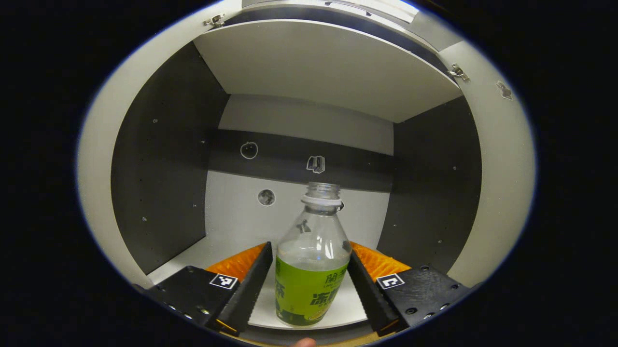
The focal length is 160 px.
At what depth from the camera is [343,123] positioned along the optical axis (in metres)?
0.351

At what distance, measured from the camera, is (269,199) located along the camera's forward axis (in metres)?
0.331

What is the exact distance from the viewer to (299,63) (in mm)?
198

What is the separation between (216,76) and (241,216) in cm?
36.1

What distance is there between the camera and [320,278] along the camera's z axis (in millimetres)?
85

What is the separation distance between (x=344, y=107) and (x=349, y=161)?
15.4 centimetres

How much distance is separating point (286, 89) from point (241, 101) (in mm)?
113

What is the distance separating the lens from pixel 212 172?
0.304 m

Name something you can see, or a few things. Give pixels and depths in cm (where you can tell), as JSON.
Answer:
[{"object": "clear bottle", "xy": [313, 270]}, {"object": "white cabinet shelf", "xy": [227, 241], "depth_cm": 31.6}]

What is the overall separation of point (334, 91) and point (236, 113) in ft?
0.747

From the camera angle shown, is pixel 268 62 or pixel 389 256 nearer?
pixel 268 62

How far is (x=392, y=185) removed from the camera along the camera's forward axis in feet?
1.237

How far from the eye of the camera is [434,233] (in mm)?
203

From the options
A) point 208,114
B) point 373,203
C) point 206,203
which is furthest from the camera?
point 373,203

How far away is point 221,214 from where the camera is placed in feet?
1.026

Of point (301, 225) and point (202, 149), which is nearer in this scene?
point (301, 225)

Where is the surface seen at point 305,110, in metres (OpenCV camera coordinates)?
(-0.015, -0.173, 0.333)

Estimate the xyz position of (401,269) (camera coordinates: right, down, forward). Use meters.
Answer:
(0.064, 0.075, 0.078)
